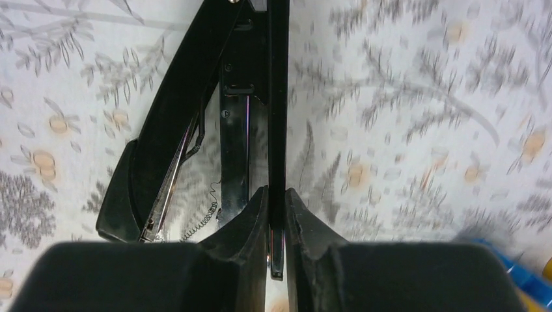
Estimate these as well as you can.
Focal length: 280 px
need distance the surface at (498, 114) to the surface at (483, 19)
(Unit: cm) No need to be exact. 6
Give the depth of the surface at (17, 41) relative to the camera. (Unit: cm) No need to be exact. 14
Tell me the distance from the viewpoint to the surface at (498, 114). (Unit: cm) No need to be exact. 17
